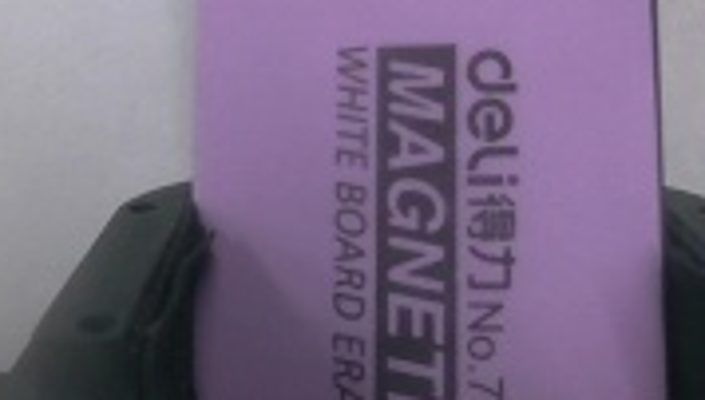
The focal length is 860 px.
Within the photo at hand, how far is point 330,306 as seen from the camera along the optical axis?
8.0 cm

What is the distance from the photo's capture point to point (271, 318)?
81 millimetres

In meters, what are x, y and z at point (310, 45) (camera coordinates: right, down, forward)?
(-0.004, -0.015, 0.083)

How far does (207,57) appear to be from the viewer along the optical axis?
0.281 ft

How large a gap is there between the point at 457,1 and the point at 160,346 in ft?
0.14

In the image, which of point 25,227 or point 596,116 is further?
point 25,227

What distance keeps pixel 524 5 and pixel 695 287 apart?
30 mm

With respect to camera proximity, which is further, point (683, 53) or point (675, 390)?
point (683, 53)

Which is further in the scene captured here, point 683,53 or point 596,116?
point 683,53

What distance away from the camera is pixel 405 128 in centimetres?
8.1

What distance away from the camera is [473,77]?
0.08 m

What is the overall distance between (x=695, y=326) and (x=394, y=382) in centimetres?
2.8

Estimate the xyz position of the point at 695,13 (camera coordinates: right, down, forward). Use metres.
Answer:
(0.051, -0.028, 0.129)

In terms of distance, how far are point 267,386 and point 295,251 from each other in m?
0.01

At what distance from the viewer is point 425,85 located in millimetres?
81

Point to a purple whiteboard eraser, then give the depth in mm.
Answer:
[425,215], 79 mm

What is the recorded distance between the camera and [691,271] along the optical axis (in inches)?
3.05

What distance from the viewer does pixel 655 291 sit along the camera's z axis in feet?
0.26
